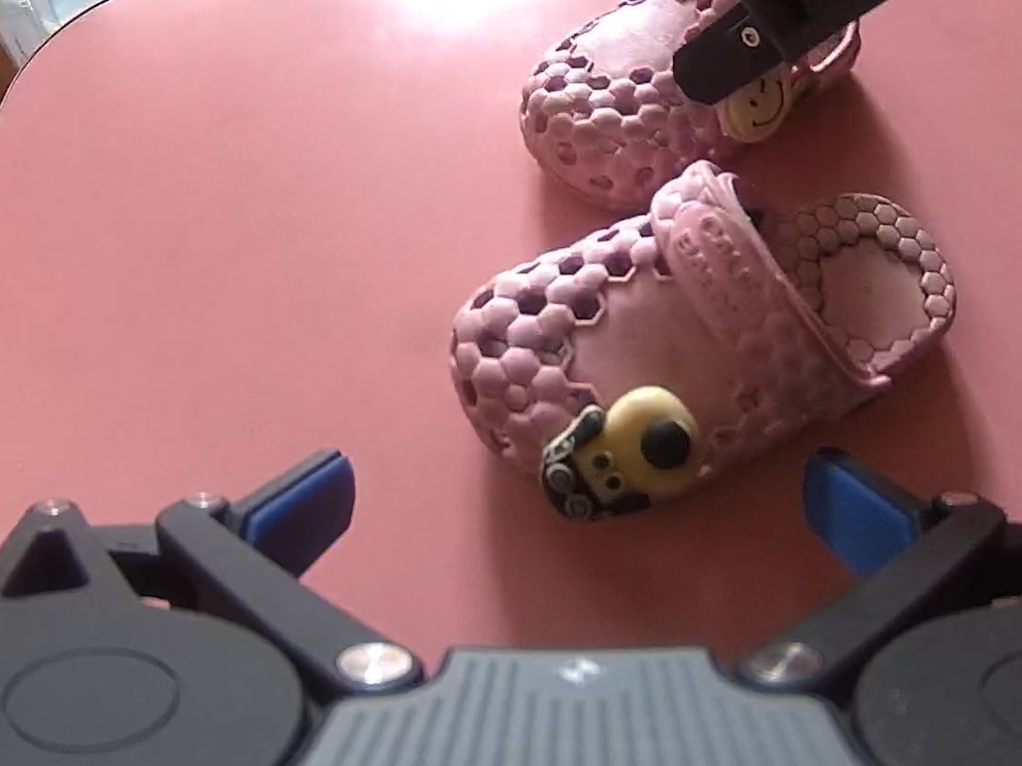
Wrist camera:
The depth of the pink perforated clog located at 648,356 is 157 mm.
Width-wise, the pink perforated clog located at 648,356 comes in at 63 mm.
